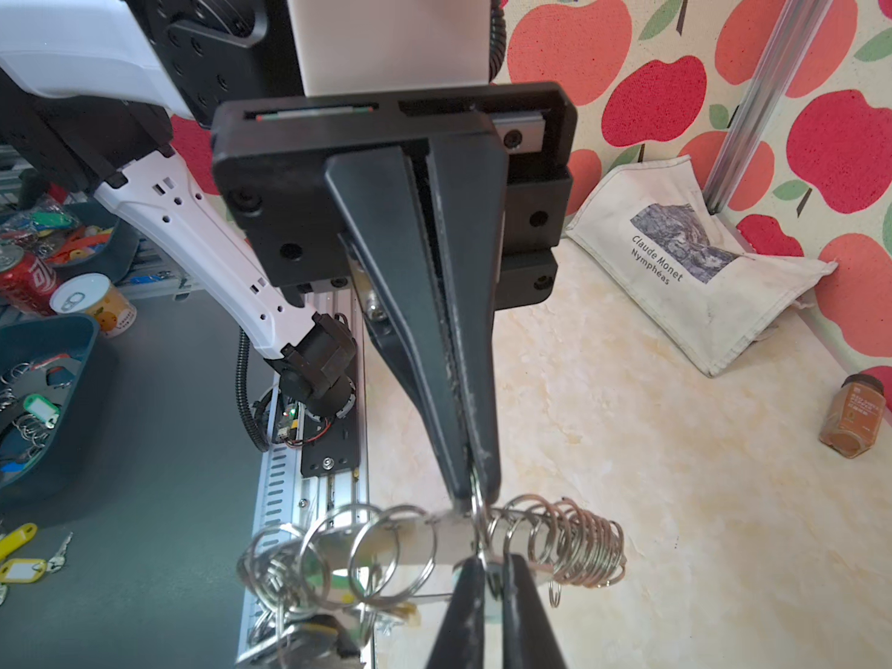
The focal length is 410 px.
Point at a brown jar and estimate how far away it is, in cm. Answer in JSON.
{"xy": [850, 415], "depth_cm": 51.8}
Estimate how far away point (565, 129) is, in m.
0.127
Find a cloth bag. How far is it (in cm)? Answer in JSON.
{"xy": [690, 270], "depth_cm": 61.5}
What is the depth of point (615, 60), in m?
0.623
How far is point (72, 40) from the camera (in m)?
0.216
